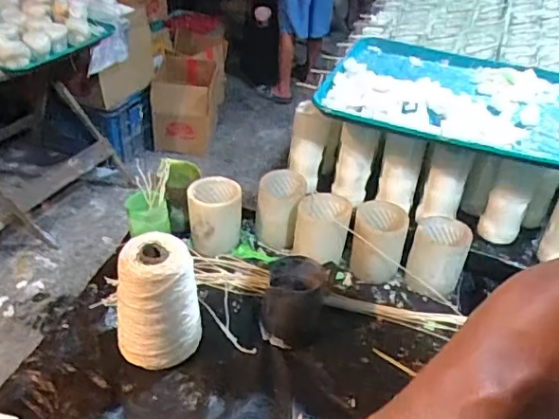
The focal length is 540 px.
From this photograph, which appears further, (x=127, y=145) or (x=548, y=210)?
(x=127, y=145)

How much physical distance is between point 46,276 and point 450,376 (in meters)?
2.009

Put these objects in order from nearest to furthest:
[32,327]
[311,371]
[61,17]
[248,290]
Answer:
[311,371]
[248,290]
[32,327]
[61,17]

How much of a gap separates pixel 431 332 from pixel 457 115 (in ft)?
1.120

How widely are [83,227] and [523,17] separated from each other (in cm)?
181.5

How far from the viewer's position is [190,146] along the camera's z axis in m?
2.668

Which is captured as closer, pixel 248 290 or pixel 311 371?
pixel 311 371

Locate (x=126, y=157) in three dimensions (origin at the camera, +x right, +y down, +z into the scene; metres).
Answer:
(-0.749, -0.253, 2.631)

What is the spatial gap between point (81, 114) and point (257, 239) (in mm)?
1641

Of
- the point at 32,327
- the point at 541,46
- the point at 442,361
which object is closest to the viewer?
the point at 442,361

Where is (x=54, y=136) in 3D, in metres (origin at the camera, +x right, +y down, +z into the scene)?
(-0.986, -0.318, 2.356)

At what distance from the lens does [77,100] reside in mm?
2327

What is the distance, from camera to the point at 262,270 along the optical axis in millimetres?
947

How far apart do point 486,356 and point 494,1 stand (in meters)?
1.435

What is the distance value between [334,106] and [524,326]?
0.596m

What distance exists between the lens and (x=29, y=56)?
5.578 ft

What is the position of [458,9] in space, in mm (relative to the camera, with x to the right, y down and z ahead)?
(473, -529, 1424)

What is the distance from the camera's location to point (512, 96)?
893 mm

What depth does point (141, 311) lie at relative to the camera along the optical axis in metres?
0.720

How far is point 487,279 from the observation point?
1002mm

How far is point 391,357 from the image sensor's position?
32.09 inches

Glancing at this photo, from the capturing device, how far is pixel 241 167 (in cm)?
276.1
